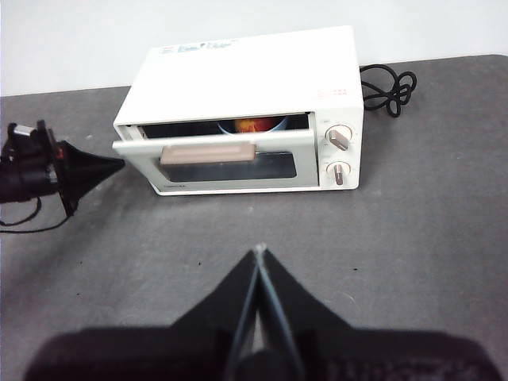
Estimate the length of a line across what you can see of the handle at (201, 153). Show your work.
Physical span ~ 15.0 cm
Opposite edges: (160, 156), (255, 151)
Apparent span = sqrt((255 - 160)**2 + (156 - 151)**2) = 95 px
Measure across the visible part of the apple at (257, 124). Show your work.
Physical span ~ 6.0 cm
Opposite edges: (235, 126), (275, 123)
Apparent span = sqrt((275 - 235)**2 + (126 - 123)**2) = 40 px
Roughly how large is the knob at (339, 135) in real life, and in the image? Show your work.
Physical span ~ 3.3 cm
Opposite edges: (328, 130), (348, 140)
Apparent span = sqrt((348 - 328)**2 + (140 - 130)**2) = 22 px
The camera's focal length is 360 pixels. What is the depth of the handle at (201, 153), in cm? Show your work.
Distance from the camera = focal length * physical span / apparent span = 360 * 15.0 / 95 = 56.8 cm
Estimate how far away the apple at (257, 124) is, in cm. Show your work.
Distance from the camera = focal length * physical span / apparent span = 360 * 6.0 / 40 = 54.0 cm
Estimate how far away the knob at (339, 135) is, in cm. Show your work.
Distance from the camera = focal length * physical span / apparent span = 360 * 3.3 / 22 = 54.0 cm
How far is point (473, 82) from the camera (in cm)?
76.2
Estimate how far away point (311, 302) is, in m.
0.091
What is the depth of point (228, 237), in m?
0.609
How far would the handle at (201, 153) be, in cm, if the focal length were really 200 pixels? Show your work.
Distance from the camera = focal length * physical span / apparent span = 200 * 15.0 / 95 = 31.6 cm
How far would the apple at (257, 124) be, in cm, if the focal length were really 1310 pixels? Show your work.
Distance from the camera = focal length * physical span / apparent span = 1310 * 6.0 / 40 = 196.5 cm
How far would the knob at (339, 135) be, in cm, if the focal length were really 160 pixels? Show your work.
Distance from the camera = focal length * physical span / apparent span = 160 * 3.3 / 22 = 24.0 cm
